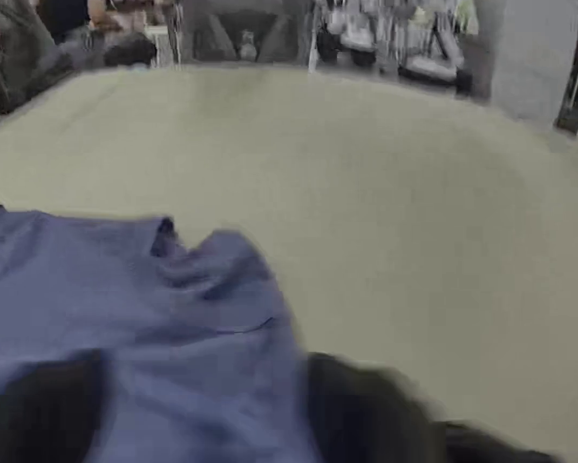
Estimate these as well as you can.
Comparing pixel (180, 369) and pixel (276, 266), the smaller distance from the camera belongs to pixel (180, 369).
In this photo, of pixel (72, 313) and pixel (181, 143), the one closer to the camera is pixel (72, 313).
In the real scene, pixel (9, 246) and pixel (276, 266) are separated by 10.1 inches, point to point.
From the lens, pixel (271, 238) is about 10.9 inches away.
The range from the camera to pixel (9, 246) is 8.2 inches.
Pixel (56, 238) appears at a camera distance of 9.0 inches.
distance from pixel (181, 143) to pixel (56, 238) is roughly 8.8 inches
